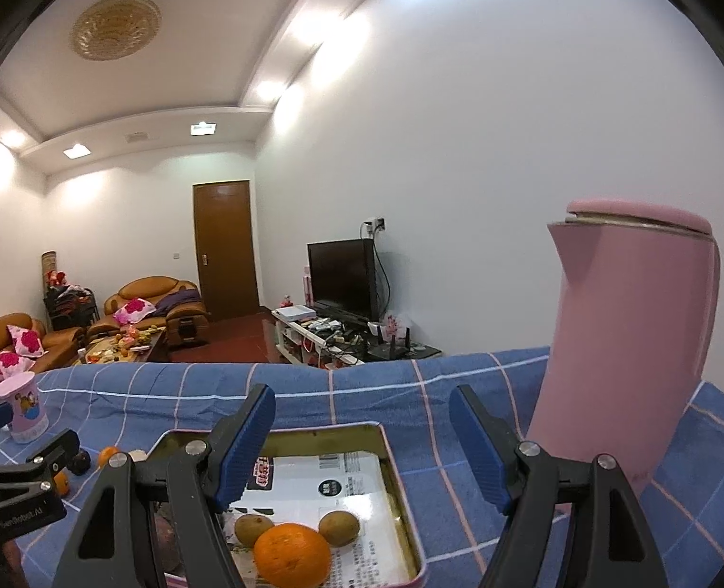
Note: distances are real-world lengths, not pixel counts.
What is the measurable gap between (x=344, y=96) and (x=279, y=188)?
1576mm

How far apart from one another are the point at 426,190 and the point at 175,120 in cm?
343.2

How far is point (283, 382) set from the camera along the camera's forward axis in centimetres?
28.6

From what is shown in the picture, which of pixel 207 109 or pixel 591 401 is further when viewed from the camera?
pixel 207 109

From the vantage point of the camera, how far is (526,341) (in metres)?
0.96

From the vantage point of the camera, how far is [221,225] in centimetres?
389.8

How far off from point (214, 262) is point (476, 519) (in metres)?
4.40

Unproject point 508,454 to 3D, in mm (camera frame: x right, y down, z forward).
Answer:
(42, 45, 66)

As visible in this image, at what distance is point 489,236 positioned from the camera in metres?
1.05

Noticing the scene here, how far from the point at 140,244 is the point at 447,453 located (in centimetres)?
444.7

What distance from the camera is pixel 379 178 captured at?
1.58 metres

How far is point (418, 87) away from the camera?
3.864 feet

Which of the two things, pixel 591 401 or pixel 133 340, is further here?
pixel 133 340

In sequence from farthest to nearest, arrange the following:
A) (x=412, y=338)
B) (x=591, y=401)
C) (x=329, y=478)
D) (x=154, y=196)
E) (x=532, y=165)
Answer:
(x=154, y=196), (x=412, y=338), (x=532, y=165), (x=329, y=478), (x=591, y=401)

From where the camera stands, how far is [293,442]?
0.23 meters

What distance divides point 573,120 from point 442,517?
1.08 meters

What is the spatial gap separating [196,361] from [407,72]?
2.92 metres

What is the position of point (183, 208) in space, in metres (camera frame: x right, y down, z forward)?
(-2.571, -1.276, 3.534)

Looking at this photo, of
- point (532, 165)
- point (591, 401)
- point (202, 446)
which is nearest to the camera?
point (202, 446)

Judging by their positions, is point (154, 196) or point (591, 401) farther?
point (154, 196)

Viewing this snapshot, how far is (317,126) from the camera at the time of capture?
2132 millimetres

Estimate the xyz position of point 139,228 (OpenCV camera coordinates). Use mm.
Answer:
(-3122, -981, 3180)

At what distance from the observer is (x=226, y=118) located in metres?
3.03
